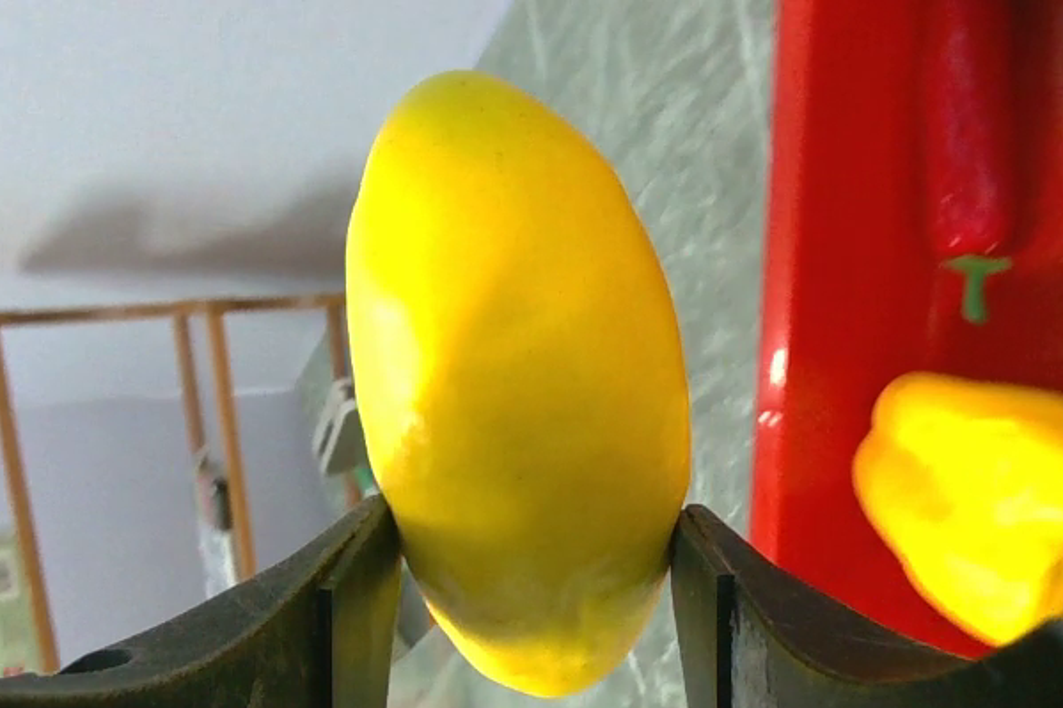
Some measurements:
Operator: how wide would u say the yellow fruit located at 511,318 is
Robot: Roughly 5 cm.
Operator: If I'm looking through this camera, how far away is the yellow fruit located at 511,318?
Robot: 10 cm.
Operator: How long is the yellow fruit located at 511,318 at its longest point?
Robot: Around 11 cm, longest side.
